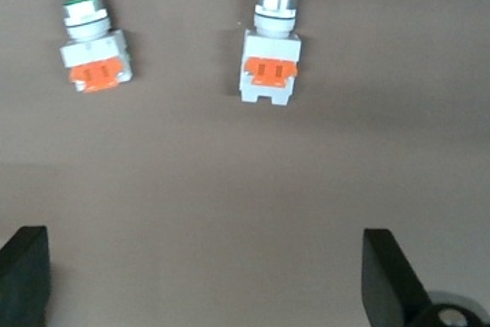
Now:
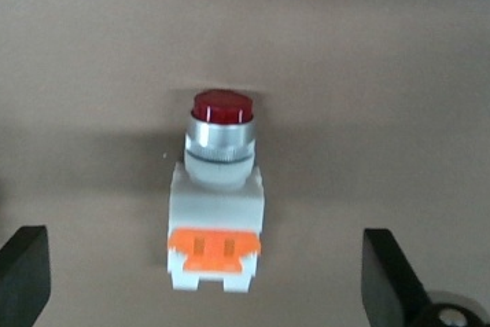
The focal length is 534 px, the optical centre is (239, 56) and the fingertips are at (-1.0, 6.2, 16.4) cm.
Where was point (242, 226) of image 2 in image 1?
[287, 58]
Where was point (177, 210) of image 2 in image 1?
[249, 46]
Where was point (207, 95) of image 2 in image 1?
out of view
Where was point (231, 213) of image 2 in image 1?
[281, 49]
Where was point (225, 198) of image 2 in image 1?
[278, 40]
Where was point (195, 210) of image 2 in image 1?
[260, 47]
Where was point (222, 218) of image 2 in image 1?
[276, 52]
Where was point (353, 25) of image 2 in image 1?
out of view
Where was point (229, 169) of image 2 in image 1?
[281, 23]
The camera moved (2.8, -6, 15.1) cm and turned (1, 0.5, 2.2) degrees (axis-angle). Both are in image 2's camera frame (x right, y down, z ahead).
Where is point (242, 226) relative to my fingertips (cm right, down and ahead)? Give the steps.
Match in image 1: (287, 58)
Lens distortion: small
With the camera's turn undone = (287, 58) rotated by (-1, -0.5, -2.2) degrees = (283, 66)
Disparity in y = 66 - 226 = -160 px
Pixels from centre = 66 - 56 = 10 px
Depth = (focal length * move down - pixels from centre * move ahead) / disparity = (534 * (-6) - 10 * 15.1) / (-160) = (-3204 - 151) / (-160) = -3355 / (-160) = 21.0 cm
Right of the camera = (x - centre x) * depth / focal length = (242 - 239) * 21.0 / 534 = 0.1 cm
Down from the camera = (y - centre y) * depth / focal length = (226 - 56) * 21.0 / 534 = 6.7 cm
Offset = (right, down, depth) - fingertips = (0.1, 6.7, 21.0) - (-1.0, 6.2, 16.4) = (1.1, 0.5, 4.6) cm
Would the fingertips close on that exact spot? no
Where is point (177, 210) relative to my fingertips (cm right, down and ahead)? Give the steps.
Match in image 1: (249, 46)
Lens distortion: small
With the camera's turn undone = (249, 46) rotated by (-1, -0.5, -2.2) degrees = (244, 55)
Disparity in y = 55 - 210 = -155 px
Pixels from centre = 55 - 56 = -1 px
Depth = (focal length * move down - pixels from centre * move ahead) / disparity = (534 * (-6) - (-1) * 15.1) / (-155) = (-3204 - (-15.1)) / (-155) = -3188.9 / (-155) = 20.6 cm
Right of the camera = (x - centre x) * depth / focal length = (177 - 239) * 20.6 / 534 = -2.4 cm
Down from the camera = (y - centre y) * depth / focal length = (210 - 56) * 20.6 / 534 = 5.9 cm
Offset = (right, down, depth) - fingertips = (-2.4, 5.9, 20.6) - (-1.0, 6.2, 16.4) = (-1.4, -0.3, 4.2) cm
Would the fingertips close on that exact spot? no
